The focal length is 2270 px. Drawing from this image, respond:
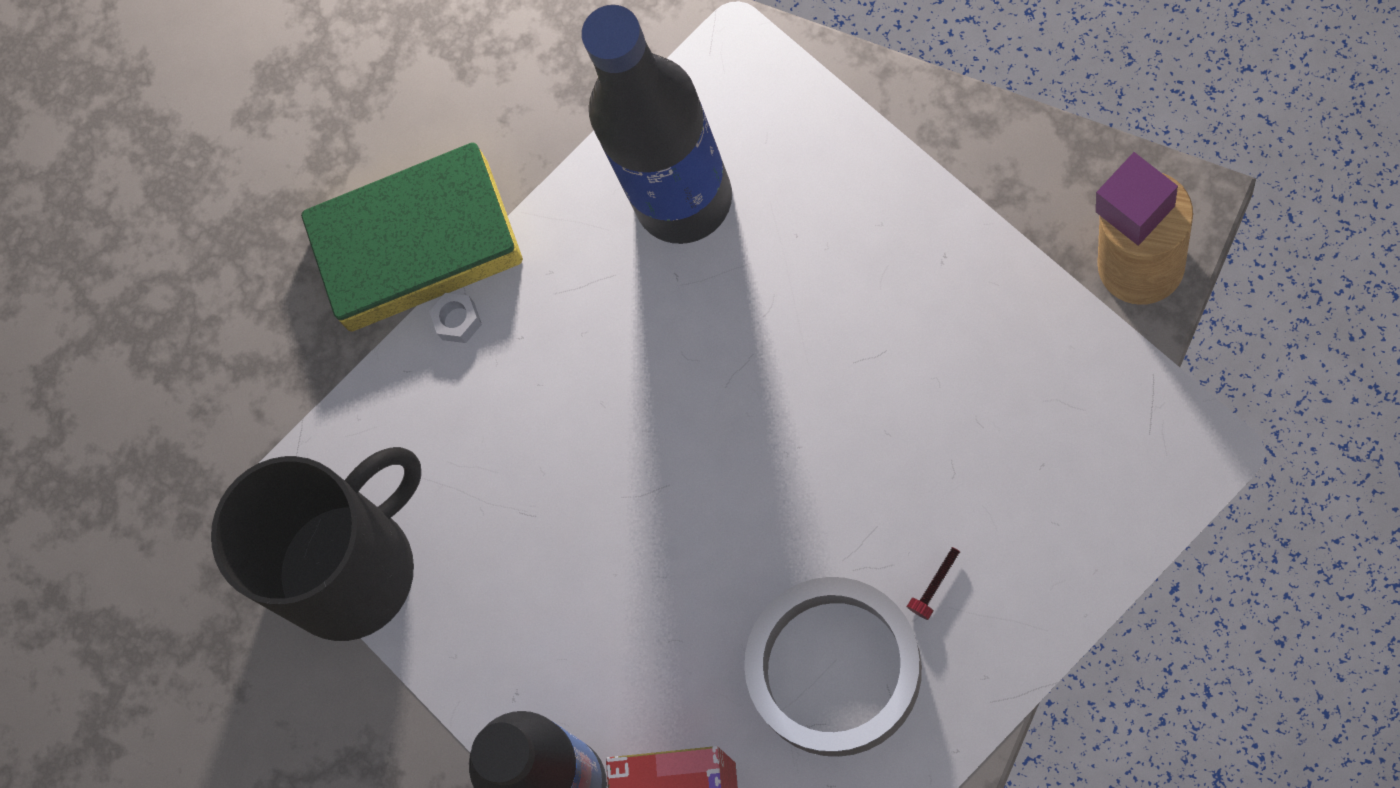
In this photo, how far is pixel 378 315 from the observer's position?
53.64 inches

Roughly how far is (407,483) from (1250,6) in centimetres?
131.6

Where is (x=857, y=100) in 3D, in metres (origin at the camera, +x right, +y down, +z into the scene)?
(0.095, -0.176, 1.365)

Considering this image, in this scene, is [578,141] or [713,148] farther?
[578,141]

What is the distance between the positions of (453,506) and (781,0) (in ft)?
3.867

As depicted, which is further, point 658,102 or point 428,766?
point 428,766

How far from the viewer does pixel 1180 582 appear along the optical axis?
2153mm

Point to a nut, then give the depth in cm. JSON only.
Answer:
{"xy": [452, 304], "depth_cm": 135.9}

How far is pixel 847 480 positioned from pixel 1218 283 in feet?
3.386

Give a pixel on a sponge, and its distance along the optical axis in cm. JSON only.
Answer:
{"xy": [411, 237], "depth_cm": 135.3}

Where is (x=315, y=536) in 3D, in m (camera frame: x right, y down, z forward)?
(-0.226, 0.084, 1.336)

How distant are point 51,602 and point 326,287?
0.818 feet

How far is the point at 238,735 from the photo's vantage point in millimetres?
1314

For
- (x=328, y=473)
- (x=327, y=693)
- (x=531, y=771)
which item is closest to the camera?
(x=531, y=771)

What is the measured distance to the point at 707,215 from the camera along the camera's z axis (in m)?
1.330

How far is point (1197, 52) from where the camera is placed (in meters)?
2.299

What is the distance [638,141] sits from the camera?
3.990 ft

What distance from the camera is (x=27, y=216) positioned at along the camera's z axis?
1429 millimetres

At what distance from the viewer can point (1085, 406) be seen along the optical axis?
1292 mm
